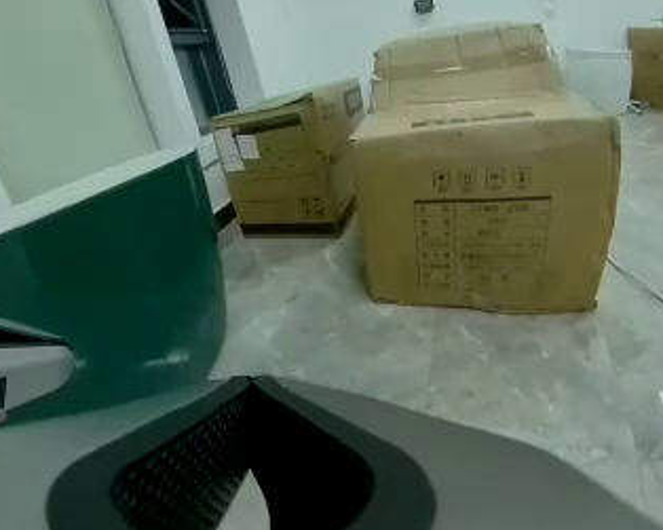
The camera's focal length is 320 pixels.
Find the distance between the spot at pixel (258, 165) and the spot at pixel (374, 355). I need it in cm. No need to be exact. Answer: approx. 78 centimetres
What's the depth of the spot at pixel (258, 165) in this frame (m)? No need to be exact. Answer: approx. 1.12 metres
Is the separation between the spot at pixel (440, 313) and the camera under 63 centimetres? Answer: no
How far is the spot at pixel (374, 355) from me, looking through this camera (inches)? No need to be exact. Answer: approx. 29 inches
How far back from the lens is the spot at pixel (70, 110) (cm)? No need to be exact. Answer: approx. 82 centimetres
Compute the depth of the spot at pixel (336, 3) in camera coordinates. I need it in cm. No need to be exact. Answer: approx. 228 centimetres
